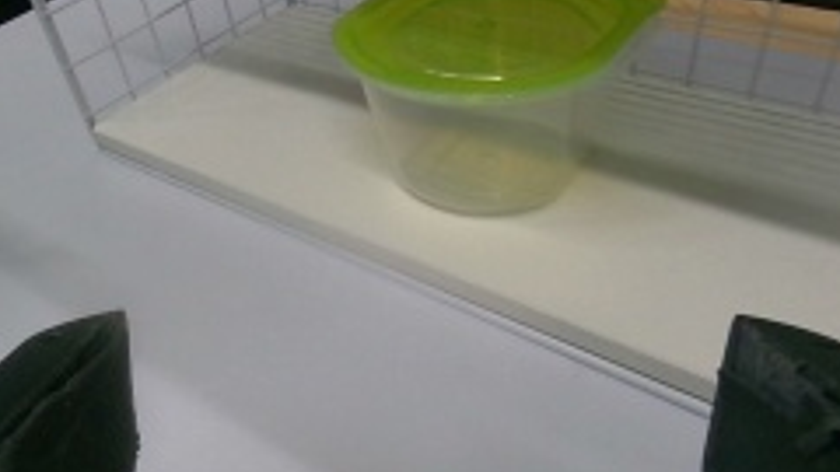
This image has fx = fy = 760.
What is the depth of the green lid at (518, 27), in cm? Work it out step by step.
True span ≈ 10.5 cm
Edge pixels: (337, 27), (642, 27)
Span in pixels = 642 - 337 = 305 px
Depth = focal length · true span / span in pixels = 760 · 10.5 / 305 = 26.2 cm
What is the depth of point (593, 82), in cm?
23.5
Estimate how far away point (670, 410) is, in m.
0.232
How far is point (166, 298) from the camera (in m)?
0.303
